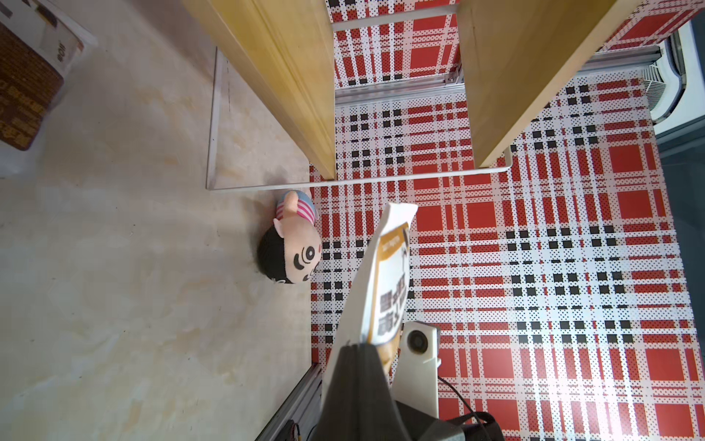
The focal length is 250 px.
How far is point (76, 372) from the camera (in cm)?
17.6
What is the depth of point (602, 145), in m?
0.667
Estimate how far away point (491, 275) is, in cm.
66.6
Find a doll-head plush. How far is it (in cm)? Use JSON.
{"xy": [290, 244], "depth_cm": 38.9}
